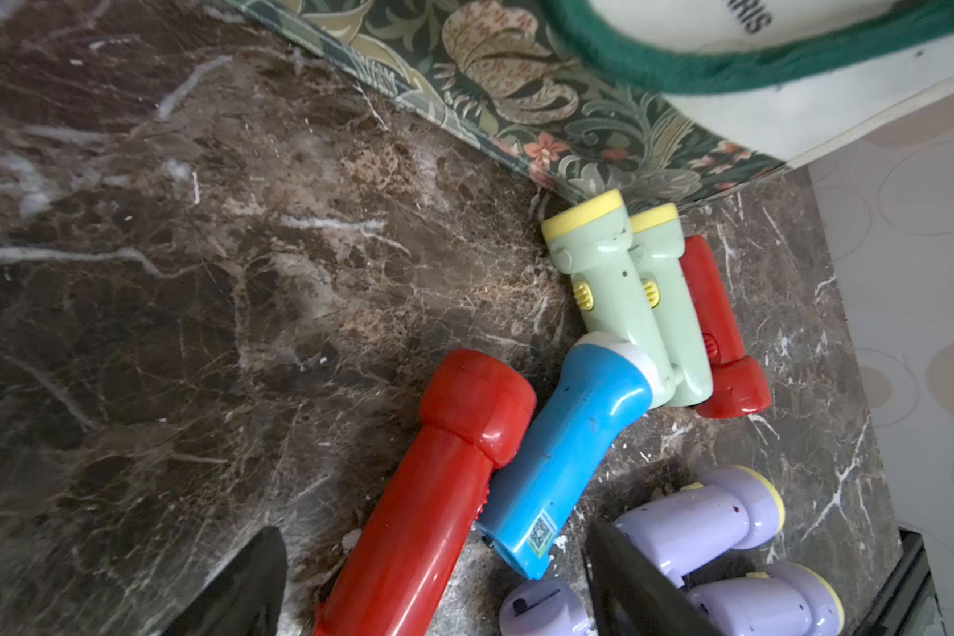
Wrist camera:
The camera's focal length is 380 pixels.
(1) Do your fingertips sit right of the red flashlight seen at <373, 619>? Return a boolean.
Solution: True
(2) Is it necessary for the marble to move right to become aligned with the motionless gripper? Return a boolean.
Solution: True
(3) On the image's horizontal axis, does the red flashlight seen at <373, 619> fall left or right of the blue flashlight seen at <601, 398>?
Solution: left
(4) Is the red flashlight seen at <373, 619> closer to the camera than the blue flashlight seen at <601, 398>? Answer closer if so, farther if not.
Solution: closer
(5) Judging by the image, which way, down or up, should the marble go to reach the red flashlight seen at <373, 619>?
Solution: down
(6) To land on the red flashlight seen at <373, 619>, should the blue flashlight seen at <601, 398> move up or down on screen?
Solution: down
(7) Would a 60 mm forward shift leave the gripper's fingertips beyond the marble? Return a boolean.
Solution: False
